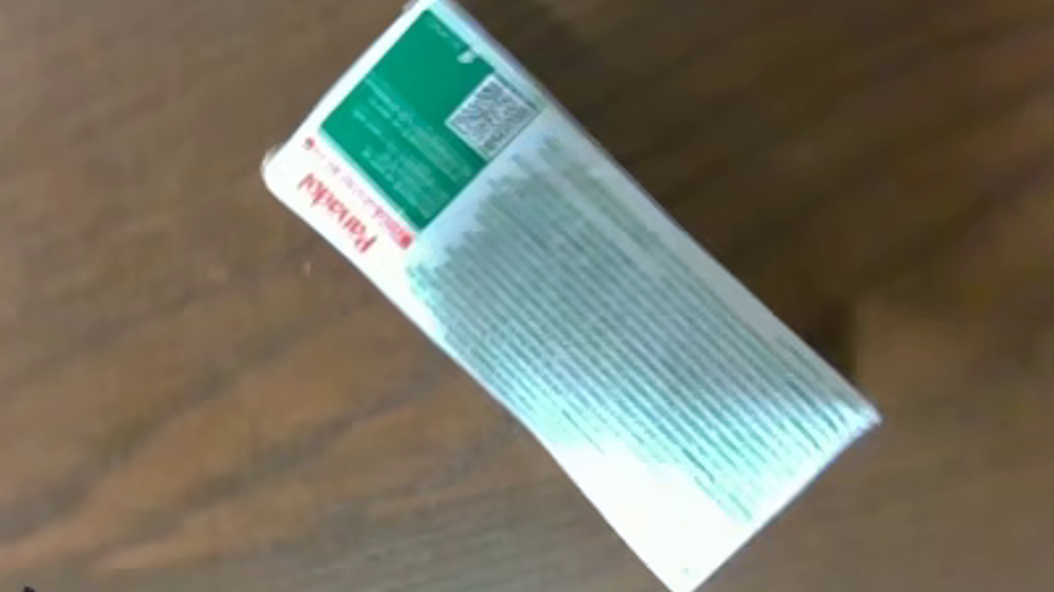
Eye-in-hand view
1. Okay, and how long is the green-and-white box at (687, 409) (cm)?
12.2
2. Not the length, the width: how wide is the green-and-white box at (687, 409) (cm)?
4.6
